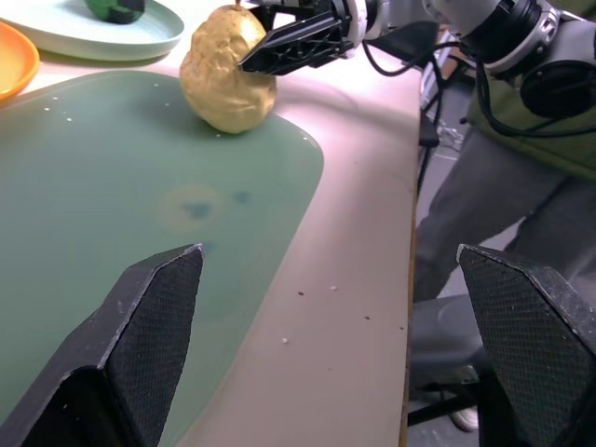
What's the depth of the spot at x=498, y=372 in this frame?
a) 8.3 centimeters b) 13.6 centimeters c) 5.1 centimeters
a) 8.3 centimeters
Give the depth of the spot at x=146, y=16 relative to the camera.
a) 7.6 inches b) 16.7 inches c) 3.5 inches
b) 16.7 inches
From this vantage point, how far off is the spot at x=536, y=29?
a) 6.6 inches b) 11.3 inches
b) 11.3 inches
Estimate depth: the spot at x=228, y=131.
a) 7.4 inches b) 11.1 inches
b) 11.1 inches
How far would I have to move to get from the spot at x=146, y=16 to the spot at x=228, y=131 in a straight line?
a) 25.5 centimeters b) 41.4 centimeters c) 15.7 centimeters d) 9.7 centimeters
a) 25.5 centimeters
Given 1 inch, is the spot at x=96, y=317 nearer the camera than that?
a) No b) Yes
a) No
